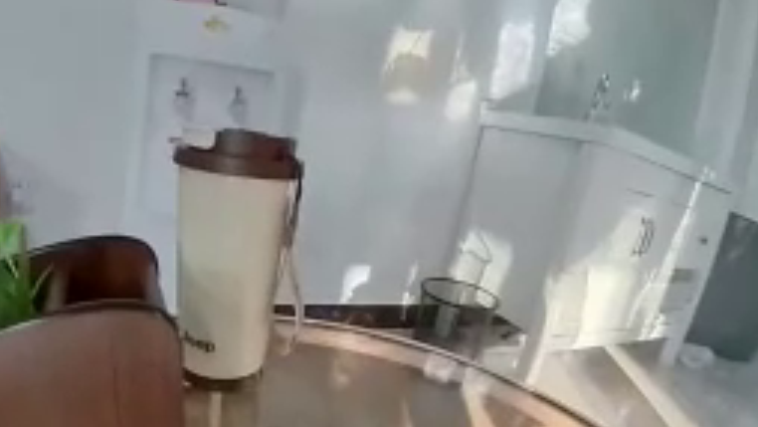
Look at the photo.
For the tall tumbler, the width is 2.9in.
